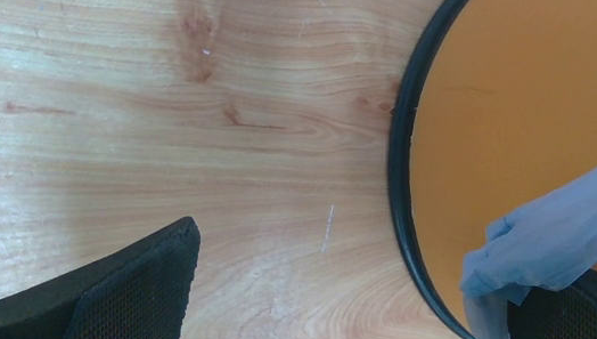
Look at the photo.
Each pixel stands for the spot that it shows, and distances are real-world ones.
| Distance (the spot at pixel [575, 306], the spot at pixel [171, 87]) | 15.6 centimeters |
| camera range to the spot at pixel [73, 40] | 18.1 centimeters |
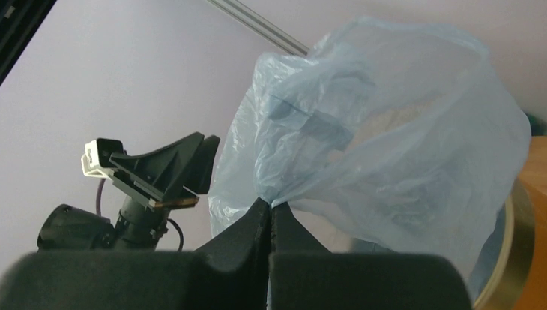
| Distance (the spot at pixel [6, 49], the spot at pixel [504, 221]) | 318.5 centimeters |
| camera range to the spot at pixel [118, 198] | 78.1 centimeters |
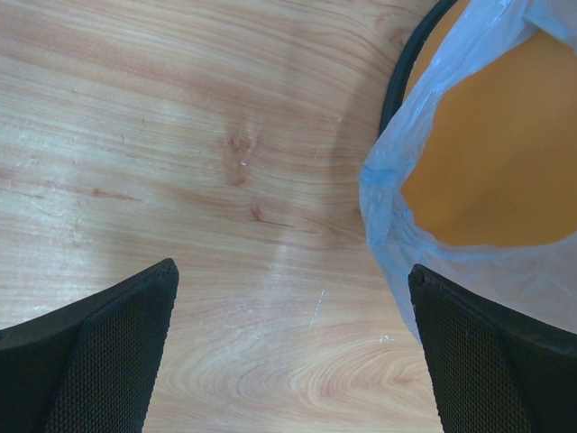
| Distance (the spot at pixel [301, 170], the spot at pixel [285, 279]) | 6.0 centimeters |
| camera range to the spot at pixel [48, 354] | 7.3 centimeters |
